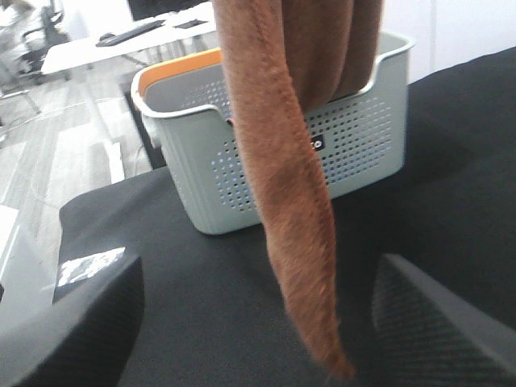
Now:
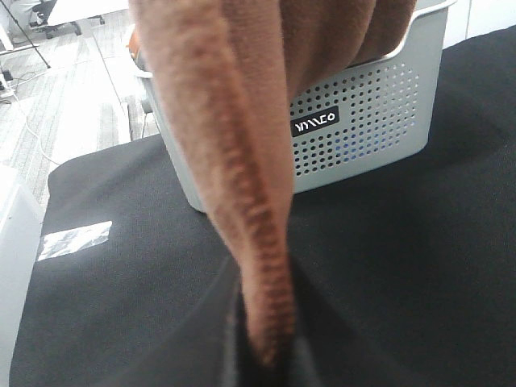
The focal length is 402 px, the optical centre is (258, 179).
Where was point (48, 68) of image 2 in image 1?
[39, 113]
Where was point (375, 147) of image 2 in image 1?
[357, 169]
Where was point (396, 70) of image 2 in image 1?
[370, 103]
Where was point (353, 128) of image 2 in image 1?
[337, 153]
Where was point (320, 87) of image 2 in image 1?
[307, 119]
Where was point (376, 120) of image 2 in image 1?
[357, 145]
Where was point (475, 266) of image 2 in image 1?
[449, 265]
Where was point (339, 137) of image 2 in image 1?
[326, 161]
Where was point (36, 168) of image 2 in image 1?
[30, 210]
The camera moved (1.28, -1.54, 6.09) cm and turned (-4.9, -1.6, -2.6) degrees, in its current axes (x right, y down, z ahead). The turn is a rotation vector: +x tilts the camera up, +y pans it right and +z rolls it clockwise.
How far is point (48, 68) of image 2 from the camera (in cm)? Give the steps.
In image 1: (39, 113)
Lens distortion: small
With the camera's turn undone = (39, 113) rotated by (4.9, 1.6, 2.6) degrees = (53, 69)
Shift in x = 53 - 48 = 5 px, too small to triangulate
Depth by eye ≈ 380.9 cm
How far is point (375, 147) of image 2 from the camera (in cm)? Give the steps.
In image 1: (357, 169)
Lens distortion: small
With the camera's turn undone = (357, 169) rotated by (4.9, 1.6, 2.6) degrees = (371, 139)
Shift in y = 139 - 147 = -8 px, too small to triangulate
Depth by eye ≈ 46.1 cm
